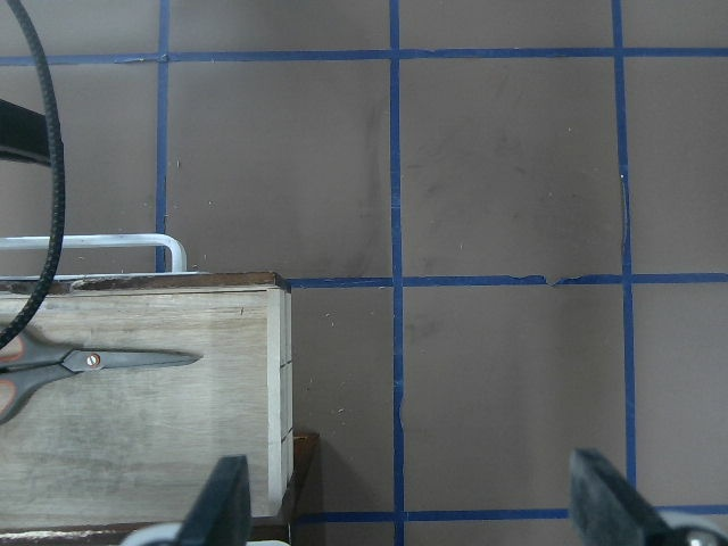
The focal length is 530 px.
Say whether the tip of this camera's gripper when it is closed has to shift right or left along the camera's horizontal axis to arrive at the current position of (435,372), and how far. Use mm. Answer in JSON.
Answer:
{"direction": "right", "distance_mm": 60}

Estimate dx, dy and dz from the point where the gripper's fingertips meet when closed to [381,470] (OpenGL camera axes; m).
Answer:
(0.004, -0.143, -0.381)

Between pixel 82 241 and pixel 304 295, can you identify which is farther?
pixel 304 295

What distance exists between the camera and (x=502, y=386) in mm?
546

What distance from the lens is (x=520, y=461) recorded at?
1.783ft

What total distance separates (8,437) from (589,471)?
0.448m

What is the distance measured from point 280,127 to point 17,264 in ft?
1.008

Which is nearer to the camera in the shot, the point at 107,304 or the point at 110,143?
the point at 107,304

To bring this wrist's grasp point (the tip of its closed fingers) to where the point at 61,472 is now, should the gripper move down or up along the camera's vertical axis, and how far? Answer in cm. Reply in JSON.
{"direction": "down", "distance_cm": 9.7}

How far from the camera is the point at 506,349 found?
0.547 meters

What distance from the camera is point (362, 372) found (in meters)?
0.545

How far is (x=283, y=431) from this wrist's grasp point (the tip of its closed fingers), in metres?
0.238

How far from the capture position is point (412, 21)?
556mm

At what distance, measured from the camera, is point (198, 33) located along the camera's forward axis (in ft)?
1.816

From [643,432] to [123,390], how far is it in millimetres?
501

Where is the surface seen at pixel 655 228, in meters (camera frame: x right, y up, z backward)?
(0.304, 0.049, -0.552)

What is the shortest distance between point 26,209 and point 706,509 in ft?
2.533

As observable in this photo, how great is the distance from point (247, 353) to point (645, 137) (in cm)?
46.1

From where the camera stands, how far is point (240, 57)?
553 mm

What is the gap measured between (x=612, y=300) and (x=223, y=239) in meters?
0.409

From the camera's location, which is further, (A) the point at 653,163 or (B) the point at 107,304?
(A) the point at 653,163

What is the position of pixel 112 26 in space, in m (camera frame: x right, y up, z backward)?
(-0.267, 0.261, -0.553)

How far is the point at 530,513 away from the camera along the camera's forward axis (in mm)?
542

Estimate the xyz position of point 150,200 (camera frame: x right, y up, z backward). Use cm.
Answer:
(-22.3, 7.7, -54.9)

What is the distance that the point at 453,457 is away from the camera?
0.543 m
